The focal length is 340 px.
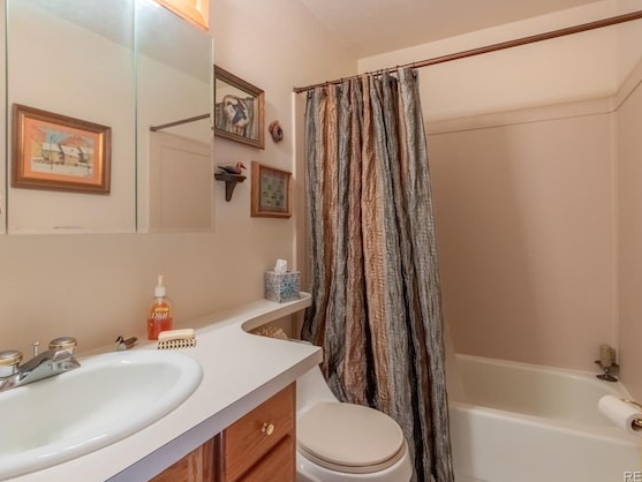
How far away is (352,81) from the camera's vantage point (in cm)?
159

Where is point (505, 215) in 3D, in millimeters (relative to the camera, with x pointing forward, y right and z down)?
(2169, 1185, -167)

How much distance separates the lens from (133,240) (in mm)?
1066

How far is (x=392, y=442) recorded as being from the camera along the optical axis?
44.8 inches

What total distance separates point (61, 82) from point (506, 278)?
2.34 meters

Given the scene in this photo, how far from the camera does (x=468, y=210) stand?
7.43 feet

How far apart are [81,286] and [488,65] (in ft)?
8.10

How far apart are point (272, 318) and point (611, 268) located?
6.39ft

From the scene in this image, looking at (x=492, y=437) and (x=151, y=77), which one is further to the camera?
(x=492, y=437)

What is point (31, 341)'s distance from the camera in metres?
0.85

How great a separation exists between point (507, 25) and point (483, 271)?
5.06 feet

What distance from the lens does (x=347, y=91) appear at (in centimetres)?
160

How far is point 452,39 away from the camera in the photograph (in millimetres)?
2251

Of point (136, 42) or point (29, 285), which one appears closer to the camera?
point (29, 285)

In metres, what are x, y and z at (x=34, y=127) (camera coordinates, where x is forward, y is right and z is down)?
(0.84, -0.68, -0.27)

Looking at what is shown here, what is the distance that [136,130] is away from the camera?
1069 millimetres

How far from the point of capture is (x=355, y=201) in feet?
5.13

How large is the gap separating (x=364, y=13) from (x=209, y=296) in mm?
1782

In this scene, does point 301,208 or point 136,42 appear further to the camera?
point 301,208

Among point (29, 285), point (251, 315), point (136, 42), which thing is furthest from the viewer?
point (251, 315)

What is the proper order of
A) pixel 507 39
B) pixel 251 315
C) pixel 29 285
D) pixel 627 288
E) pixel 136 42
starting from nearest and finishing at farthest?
pixel 29 285 → pixel 136 42 → pixel 251 315 → pixel 627 288 → pixel 507 39

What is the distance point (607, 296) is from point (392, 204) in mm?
1510

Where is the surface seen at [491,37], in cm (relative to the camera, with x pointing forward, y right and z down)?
(214, 108, -129)
